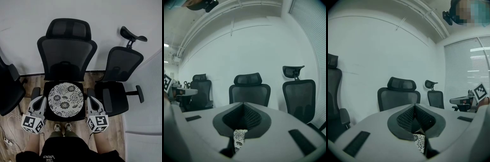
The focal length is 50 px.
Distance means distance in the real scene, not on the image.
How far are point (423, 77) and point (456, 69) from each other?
839 mm

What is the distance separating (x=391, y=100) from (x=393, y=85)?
0.162 meters

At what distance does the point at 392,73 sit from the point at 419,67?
0.519 m

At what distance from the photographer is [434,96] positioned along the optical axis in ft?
2.443

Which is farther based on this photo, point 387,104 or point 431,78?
point 431,78

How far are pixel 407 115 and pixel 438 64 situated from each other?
1512mm

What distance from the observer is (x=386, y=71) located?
1.979 feet

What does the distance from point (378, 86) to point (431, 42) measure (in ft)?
5.857

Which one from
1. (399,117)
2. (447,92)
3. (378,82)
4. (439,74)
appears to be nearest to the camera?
(399,117)

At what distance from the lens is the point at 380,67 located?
0.565 meters

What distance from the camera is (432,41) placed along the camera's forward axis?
48.08 inches

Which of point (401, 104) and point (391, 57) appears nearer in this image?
point (401, 104)

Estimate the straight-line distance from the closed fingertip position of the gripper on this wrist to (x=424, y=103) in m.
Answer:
1.024

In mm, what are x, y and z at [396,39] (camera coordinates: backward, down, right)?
(-650, -698, -220)

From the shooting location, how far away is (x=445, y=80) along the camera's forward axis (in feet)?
3.273

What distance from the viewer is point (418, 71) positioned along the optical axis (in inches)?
34.97

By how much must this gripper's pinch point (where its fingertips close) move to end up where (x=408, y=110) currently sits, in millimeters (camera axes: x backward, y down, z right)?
(25, 3, -20)

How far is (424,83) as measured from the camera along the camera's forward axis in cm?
96.7

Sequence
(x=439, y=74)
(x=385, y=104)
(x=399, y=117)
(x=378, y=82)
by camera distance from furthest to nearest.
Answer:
1. (x=439, y=74)
2. (x=378, y=82)
3. (x=385, y=104)
4. (x=399, y=117)

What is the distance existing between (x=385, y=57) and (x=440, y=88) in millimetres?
1335

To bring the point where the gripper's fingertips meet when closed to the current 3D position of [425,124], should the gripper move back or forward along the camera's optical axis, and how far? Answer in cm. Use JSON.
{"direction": "back", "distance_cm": 4.4}

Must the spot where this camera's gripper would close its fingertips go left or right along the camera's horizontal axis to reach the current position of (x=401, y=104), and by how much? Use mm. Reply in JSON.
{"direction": "left", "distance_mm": 99}

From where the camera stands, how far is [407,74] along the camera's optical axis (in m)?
0.771

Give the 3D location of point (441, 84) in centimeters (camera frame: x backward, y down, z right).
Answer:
(-106.5, 9.6, 83.8)

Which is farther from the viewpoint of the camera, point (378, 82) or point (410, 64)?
point (410, 64)

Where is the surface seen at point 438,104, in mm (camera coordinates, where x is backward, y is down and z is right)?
(-708, 425, 512)

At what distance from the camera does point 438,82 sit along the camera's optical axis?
45.61 inches
